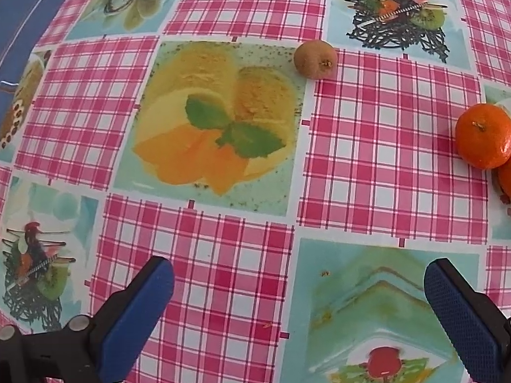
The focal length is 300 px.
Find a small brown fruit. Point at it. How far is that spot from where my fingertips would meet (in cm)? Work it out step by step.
Where the fingertips would meet: at (296, 249), depth ≈ 13.1 cm
Small brown fruit: at (315, 58), depth ≈ 17.0 cm
Forward = object depth - fingertip depth = 17.0 - 13.1 = 3.9 cm
Right of the fingertips ≈ 1.1 cm
Down from the fingertips ≈ -10.1 cm
Total distance = √(forward² + right² + down²) = √(3.9² + 1.1² + (-10.1)²) = 10.9 cm
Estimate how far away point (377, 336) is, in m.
0.146
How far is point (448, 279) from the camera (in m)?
0.088
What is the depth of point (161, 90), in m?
0.189
